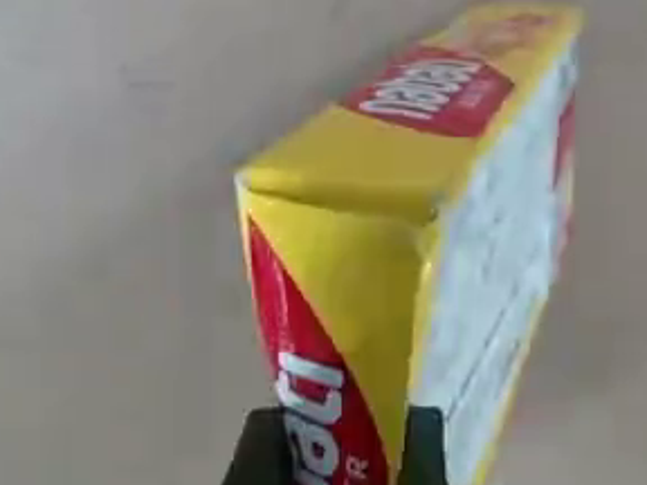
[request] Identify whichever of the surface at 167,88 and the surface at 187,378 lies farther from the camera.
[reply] the surface at 187,378
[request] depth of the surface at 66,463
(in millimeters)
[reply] 618 mm
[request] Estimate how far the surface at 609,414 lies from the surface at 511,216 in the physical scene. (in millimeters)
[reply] 379 mm
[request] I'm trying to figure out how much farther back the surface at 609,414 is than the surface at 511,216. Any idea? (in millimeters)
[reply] 338 mm
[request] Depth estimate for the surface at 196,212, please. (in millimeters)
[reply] 504 mm
